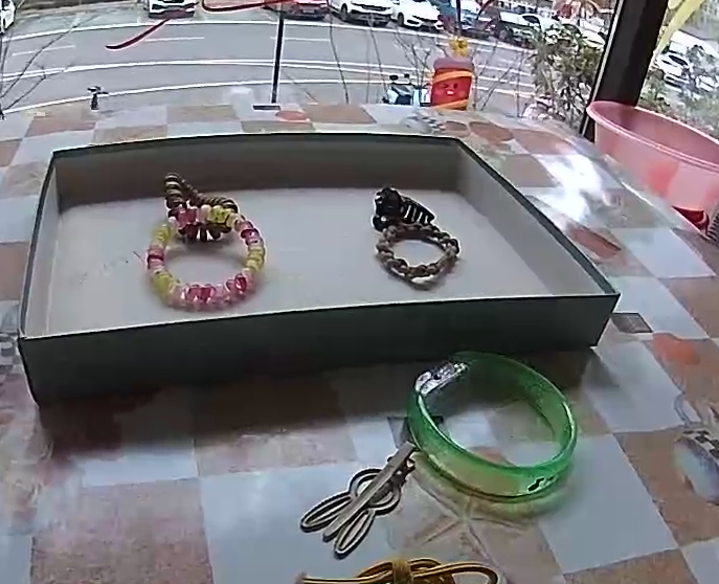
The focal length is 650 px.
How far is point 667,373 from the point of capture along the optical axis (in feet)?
1.091

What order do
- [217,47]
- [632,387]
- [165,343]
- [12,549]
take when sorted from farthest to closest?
[217,47] > [632,387] > [165,343] > [12,549]

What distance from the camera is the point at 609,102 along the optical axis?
1.486 m

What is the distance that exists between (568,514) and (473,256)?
0.631ft

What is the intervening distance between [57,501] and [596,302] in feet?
0.876

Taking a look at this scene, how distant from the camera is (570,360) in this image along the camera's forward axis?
329 mm

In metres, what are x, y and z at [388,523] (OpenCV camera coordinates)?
(0.011, 0.084, 0.225)

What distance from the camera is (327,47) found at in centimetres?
131.6

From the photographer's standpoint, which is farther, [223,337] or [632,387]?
[632,387]

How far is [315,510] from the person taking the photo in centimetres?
22.4

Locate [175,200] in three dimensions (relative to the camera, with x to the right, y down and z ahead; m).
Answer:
(-0.104, -0.056, 0.363)

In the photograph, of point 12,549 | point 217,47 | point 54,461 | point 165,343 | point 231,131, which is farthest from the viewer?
point 217,47

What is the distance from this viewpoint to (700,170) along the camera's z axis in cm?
121.4

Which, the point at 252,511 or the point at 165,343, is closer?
the point at 252,511

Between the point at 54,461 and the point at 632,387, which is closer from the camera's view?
the point at 54,461

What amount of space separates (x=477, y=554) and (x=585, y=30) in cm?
153.4

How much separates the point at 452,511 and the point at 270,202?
25.2 centimetres

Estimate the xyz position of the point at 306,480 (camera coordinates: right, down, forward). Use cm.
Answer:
(-2.0, 7.1, 23.6)

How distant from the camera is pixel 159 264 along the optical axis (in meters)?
0.323

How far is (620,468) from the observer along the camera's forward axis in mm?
268

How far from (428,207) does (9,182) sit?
0.302m

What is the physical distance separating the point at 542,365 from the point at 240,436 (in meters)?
0.159

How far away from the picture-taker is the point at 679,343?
36.0 cm
